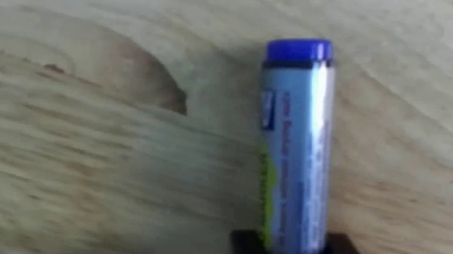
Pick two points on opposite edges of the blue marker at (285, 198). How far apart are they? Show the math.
True span: about 1.6 cm
Edges: (263, 197), (326, 200)
Span in pixels = sqrt((326 - 263)^2 + (200 - 197)^2) = 63 px
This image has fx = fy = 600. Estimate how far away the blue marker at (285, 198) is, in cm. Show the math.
Depth = focal length * true span / span in pixels = 600 * 1.6 / 63 = 15.2 cm
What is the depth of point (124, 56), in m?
0.163
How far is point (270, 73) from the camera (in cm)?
14.7
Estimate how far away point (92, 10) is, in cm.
16.1
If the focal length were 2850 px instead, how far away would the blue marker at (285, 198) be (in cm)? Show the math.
Depth = focal length * true span / span in pixels = 2850 * 1.6 / 63 = 72.4 cm
